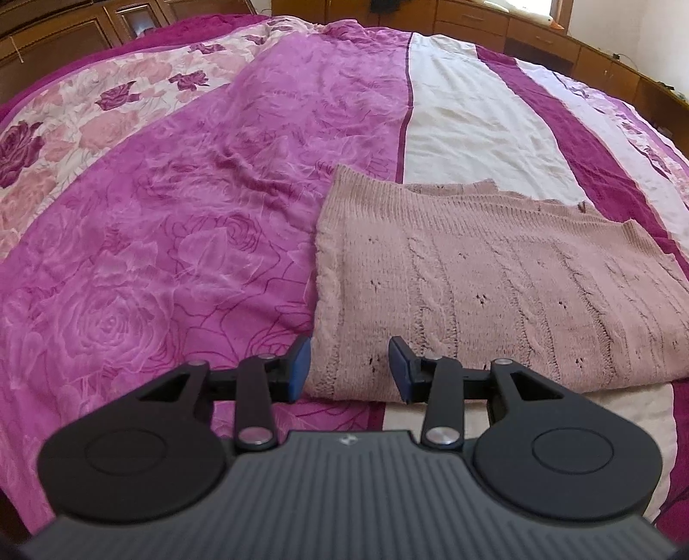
<question>What depth does the camera see the bed located at 181,241 at?</question>
<answer>25.4 centimetres</answer>
<question>Estimate the camera's range to the pink knit sweater located at 495,293.</question>
<answer>21.3 centimetres</answer>
<question>Estimate the camera's range to the spot at 411,264.</question>
<answer>22.9 centimetres</answer>
<question>At what distance from the camera does the spot at 379,183 appear?</question>
<answer>31.5 centimetres</answer>
<question>Which is closer: the spot at 263,479, the spot at 113,128?</question>
<answer>the spot at 263,479</answer>
<question>In terms of distance from the camera, does the spot at 496,35 exceed the spot at 106,371? (Y/N)</question>
<answer>Y</answer>
